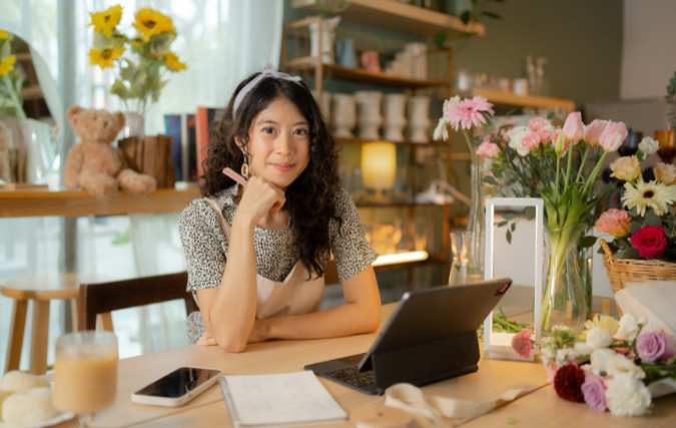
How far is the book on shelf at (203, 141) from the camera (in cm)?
225.8
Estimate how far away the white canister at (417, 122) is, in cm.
335.7
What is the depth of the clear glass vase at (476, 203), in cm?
132.3
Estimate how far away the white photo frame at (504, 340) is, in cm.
104.5
